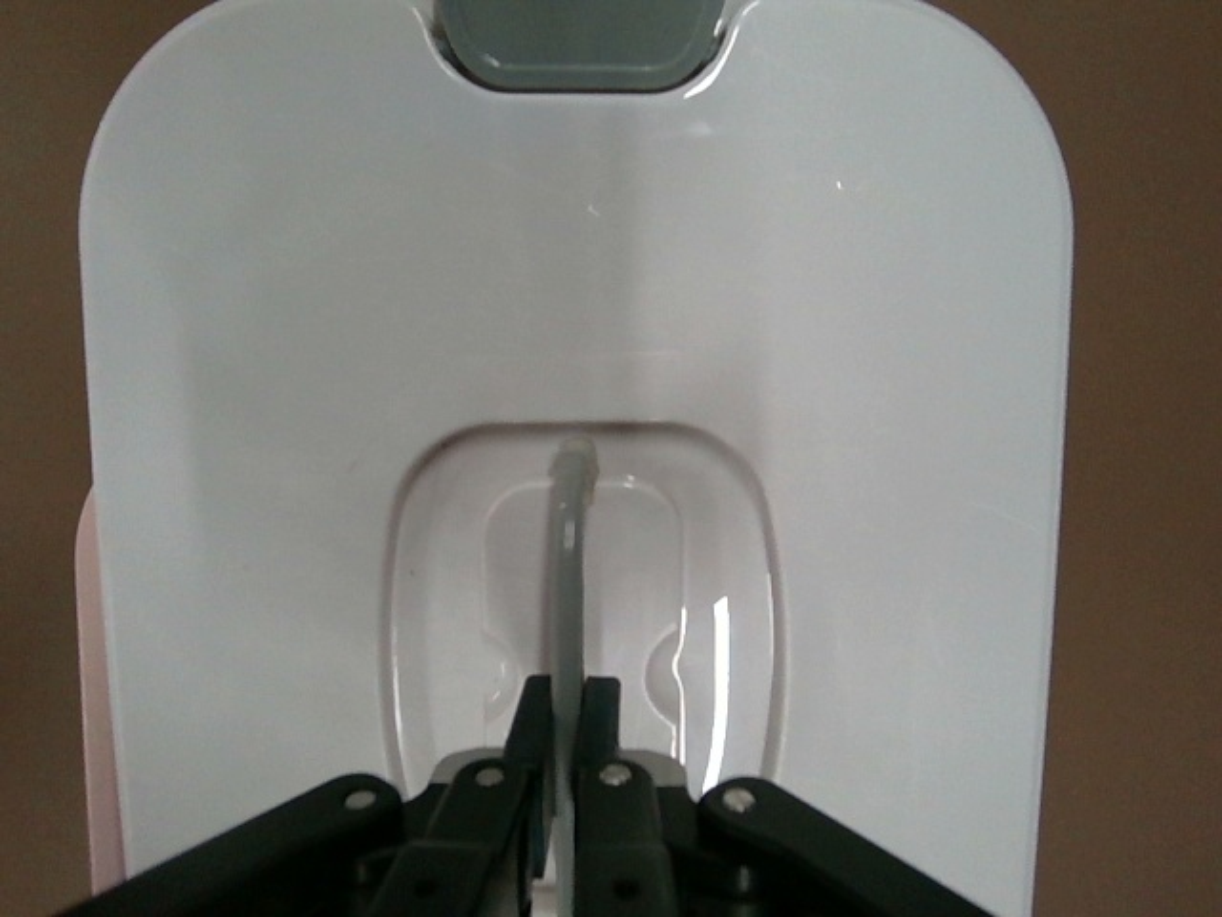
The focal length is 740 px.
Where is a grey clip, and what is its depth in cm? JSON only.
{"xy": [583, 39], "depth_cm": 15.5}
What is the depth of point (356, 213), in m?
0.164
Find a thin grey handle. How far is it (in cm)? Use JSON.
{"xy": [568, 574], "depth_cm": 16.3}
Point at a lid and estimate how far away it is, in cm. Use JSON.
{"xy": [251, 383], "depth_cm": 16.8}
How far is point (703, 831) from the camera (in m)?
0.108
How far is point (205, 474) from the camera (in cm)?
17.0
